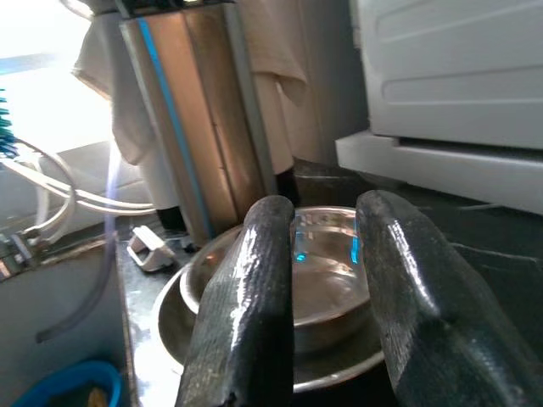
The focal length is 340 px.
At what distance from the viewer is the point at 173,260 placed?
13.66 inches

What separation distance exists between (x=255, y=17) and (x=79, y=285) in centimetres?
42.1

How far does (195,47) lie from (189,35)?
0.037 feet

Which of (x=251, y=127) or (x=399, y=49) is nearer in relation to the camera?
(x=251, y=127)

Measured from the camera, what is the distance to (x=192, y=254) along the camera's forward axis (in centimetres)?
35.5

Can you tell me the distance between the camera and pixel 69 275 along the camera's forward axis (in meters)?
0.467

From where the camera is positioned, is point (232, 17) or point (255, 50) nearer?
point (232, 17)

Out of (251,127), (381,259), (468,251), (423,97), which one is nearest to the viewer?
(381,259)

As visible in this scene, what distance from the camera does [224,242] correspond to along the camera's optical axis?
315mm

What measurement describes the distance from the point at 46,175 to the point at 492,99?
0.530m

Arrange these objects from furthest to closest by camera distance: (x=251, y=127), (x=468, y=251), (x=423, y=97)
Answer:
(x=423, y=97)
(x=251, y=127)
(x=468, y=251)

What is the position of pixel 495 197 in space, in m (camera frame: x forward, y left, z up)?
(0.363, -0.246, -0.002)

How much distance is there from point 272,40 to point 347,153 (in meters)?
0.229

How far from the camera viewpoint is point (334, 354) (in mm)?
190

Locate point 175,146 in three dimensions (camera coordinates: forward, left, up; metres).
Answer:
(0.331, 0.091, 0.048)

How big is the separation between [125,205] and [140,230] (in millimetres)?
117

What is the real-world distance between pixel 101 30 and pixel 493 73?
404mm

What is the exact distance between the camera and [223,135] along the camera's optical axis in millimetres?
335

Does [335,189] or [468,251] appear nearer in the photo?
[468,251]

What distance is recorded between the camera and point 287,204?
0.089 m

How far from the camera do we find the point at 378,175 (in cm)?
48.6

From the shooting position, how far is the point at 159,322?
219 millimetres

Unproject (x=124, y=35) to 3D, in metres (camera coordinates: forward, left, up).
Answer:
(0.296, 0.126, 0.140)
